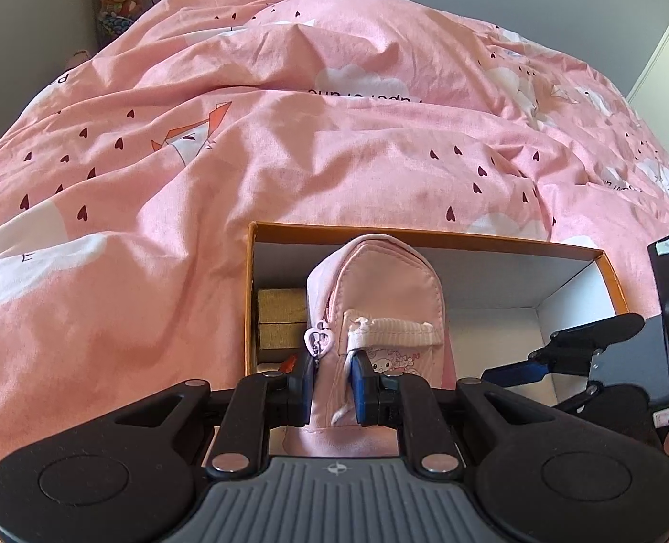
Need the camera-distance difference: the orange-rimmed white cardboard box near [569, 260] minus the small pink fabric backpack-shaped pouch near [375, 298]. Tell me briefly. By about 9 cm.
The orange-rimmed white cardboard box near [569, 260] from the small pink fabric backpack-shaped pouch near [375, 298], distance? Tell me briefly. Straight line: 21 cm.
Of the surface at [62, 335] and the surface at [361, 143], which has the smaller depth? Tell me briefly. The closer one is the surface at [62, 335].
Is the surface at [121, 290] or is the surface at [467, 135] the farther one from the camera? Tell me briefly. I'd go with the surface at [467, 135].
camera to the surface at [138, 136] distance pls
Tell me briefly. Maybe 33 cm.
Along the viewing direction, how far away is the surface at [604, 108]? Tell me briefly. About 79 cm.
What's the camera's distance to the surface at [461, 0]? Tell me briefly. Around 136 cm.
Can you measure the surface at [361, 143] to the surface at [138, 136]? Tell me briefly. That's roughly 24 cm.
